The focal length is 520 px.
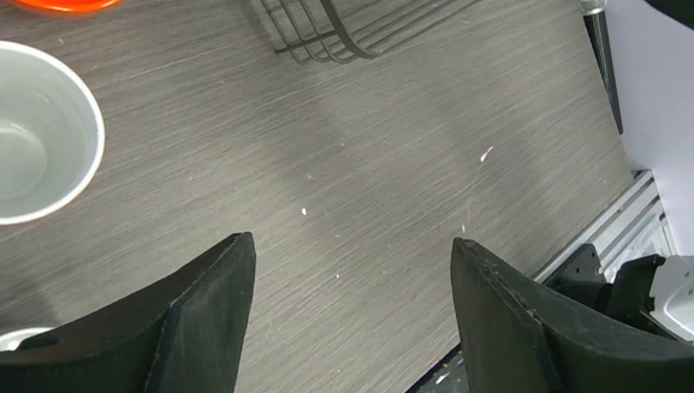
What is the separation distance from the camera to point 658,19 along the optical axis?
26.43 inches

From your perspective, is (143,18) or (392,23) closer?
(143,18)

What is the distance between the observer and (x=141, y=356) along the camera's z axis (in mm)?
73

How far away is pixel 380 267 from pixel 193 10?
0.862ft

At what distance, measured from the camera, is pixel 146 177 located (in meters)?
0.359

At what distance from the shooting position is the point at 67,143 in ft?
0.936

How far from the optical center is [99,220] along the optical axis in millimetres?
341

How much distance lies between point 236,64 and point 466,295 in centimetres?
32.6

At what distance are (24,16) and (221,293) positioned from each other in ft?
1.002

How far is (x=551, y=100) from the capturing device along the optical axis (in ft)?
2.093

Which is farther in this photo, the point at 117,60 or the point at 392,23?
the point at 392,23

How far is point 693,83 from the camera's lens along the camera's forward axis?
67.5 centimetres

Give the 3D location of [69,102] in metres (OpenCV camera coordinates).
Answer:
(-0.140, -0.047, 0.261)

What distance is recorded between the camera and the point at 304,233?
42.7cm

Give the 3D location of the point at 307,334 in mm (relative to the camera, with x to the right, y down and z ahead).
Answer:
(-32, 111, 421)

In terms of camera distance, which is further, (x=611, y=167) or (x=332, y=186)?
(x=611, y=167)

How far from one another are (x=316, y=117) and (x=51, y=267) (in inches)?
8.86

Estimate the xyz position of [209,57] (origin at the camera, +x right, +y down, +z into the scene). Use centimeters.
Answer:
(-10.3, -10.6, 39.1)

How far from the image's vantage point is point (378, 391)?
0.457 metres

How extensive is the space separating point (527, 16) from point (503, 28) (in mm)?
54

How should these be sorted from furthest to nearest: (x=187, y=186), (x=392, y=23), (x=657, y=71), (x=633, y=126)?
(x=633, y=126)
(x=657, y=71)
(x=392, y=23)
(x=187, y=186)

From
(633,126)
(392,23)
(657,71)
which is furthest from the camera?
(633,126)

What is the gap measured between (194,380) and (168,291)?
0.055 feet
